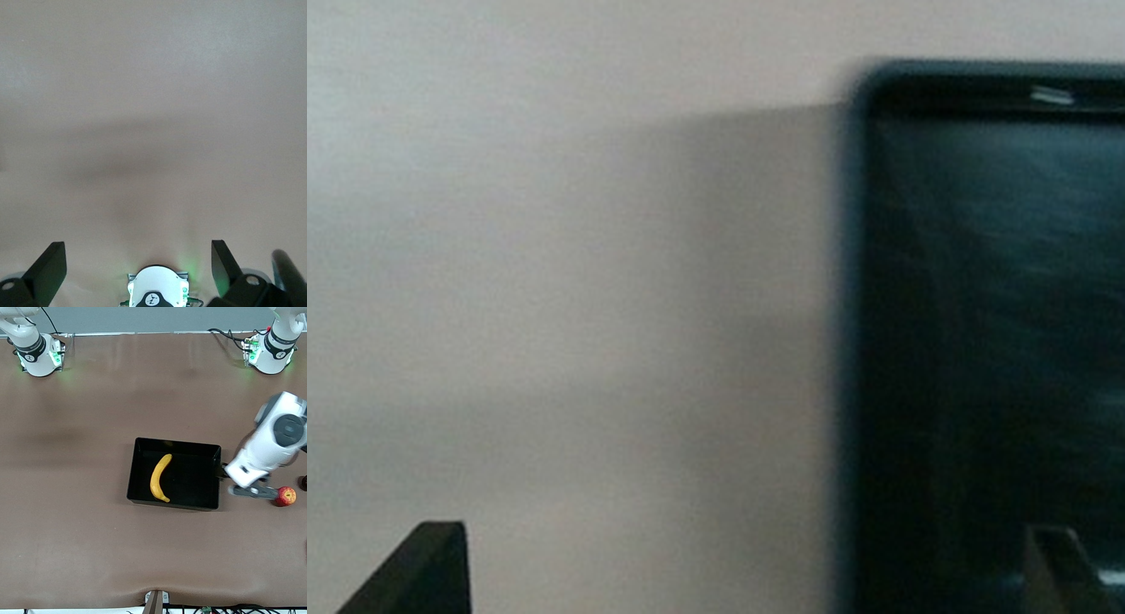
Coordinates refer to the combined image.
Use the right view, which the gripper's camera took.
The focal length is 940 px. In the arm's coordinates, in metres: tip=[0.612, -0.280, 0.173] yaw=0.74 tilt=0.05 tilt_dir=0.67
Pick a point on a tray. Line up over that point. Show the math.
Tray: at (858, 428)
Going straight down, the gripper lands at: (752, 349)
Offset right in the image: about 0.037 m
Offset up in the image: about -0.030 m
Image right, in the arm's axes = (cos(yaw), sin(yaw)) = (cos(0.74), sin(0.74)) = (0.738, 0.674)
Image up, in the arm's axes = (-sin(yaw), cos(yaw)) = (-0.674, 0.738)
Move = offset right * image right + offset up * image up = 0.037 * (0.738, 0.674) + (-0.030) * (-0.674, 0.738) = (0.048, 0.003) m
New position = tip + move = (0.612, -0.280) + (0.048, 0.003) = (0.660, -0.277) m
Distance to move = sqrt(0.048^2 + 0.003^2) = 0.048 m
Lined up to begin with (within 0.02 m)? 0.048 >= 0.02, so no
